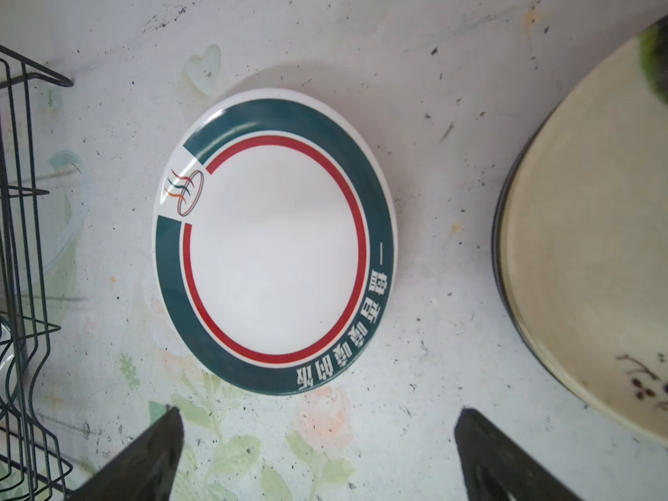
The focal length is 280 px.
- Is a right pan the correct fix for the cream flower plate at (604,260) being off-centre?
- yes
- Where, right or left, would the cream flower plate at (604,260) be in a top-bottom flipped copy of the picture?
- right
